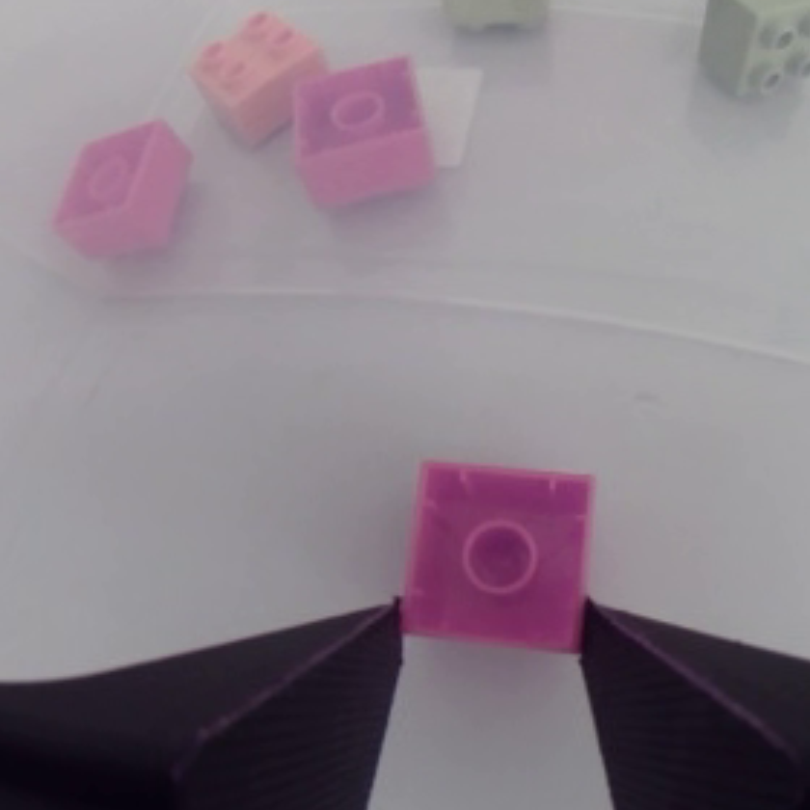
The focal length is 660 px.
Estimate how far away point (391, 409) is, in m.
0.15
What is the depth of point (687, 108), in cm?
16.3
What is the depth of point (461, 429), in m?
0.14
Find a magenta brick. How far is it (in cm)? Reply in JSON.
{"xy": [501, 551], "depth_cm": 11.0}
